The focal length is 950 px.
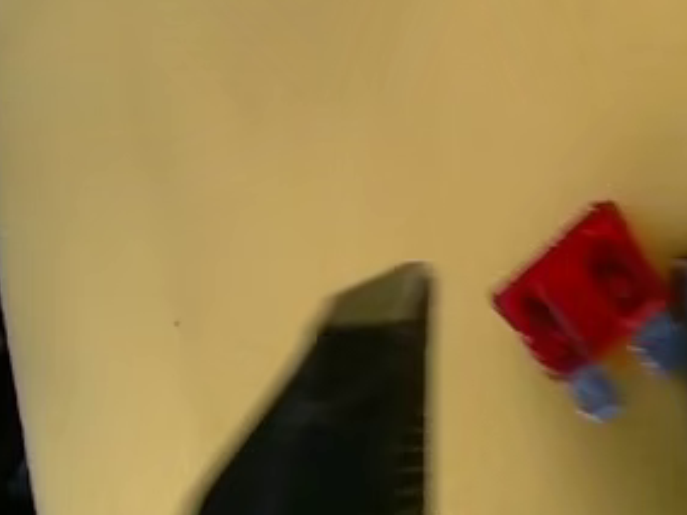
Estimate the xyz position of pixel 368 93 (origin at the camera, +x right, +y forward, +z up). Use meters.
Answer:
(0.004, 0.132, 0.023)

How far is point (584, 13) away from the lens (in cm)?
10.4

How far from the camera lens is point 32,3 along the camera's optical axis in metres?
0.218

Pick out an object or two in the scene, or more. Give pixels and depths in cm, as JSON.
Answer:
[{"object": "red fuse", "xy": [581, 296], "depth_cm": 9.6}]

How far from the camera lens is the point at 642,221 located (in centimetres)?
9.8

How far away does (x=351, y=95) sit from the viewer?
135mm

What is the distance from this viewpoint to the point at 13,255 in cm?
23.2

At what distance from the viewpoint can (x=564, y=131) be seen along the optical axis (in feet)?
0.349

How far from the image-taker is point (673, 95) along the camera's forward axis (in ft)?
0.313

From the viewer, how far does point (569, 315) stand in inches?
3.80
